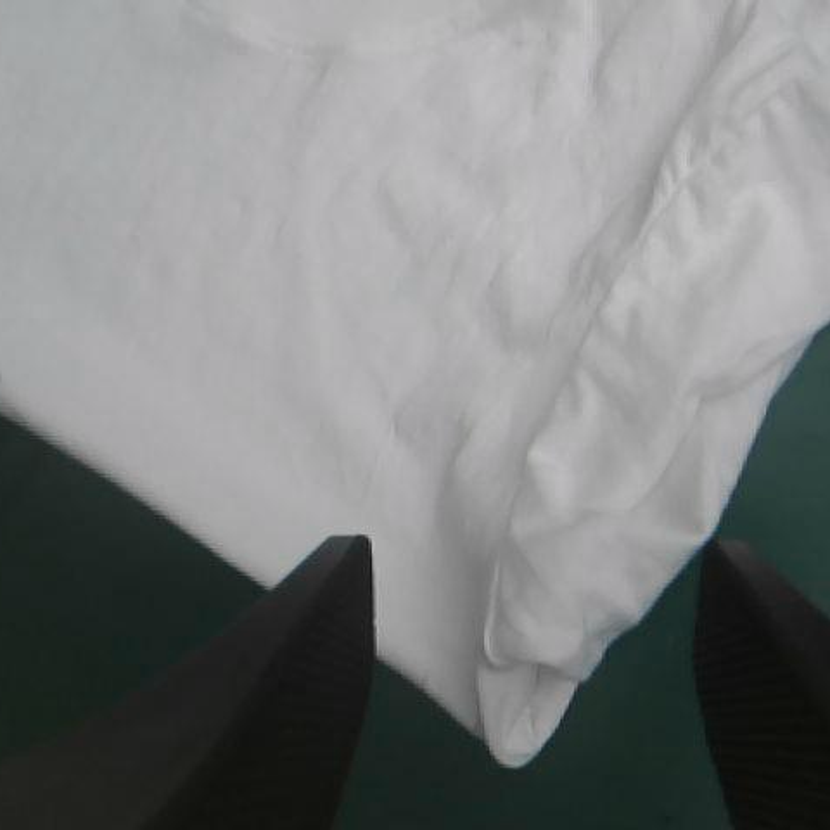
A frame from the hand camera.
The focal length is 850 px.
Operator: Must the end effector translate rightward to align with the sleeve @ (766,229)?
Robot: Yes
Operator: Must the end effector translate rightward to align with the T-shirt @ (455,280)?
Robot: No
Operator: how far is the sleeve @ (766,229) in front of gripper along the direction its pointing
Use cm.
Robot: 15.1cm
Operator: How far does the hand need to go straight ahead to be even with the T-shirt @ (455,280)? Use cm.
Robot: 17.4cm
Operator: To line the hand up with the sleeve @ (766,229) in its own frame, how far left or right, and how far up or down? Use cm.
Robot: Right by 7.0cm / up by 2.4cm
